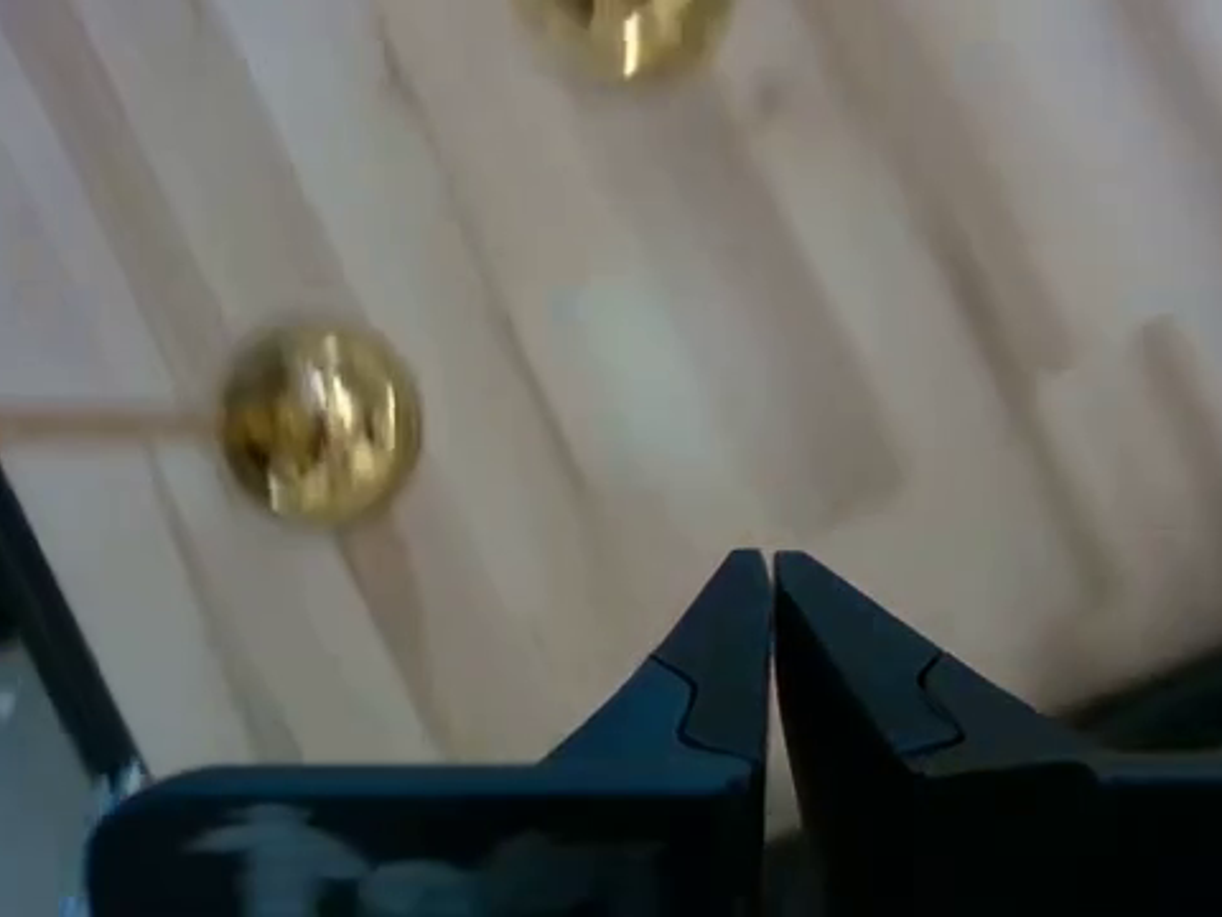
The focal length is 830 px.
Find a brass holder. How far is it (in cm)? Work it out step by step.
Pixel: (617, 47)
Endpoints: (548, 40), (719, 40)
Apparent size = 719 - 548 = 171 px
Actual size ≈ 5.3 cm
Distance = focal length · actual size / apparent size = 830 · 5.3 / 171 = 25.7 cm
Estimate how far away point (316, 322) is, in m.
0.27
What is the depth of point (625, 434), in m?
0.26
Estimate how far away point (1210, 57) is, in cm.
23.7
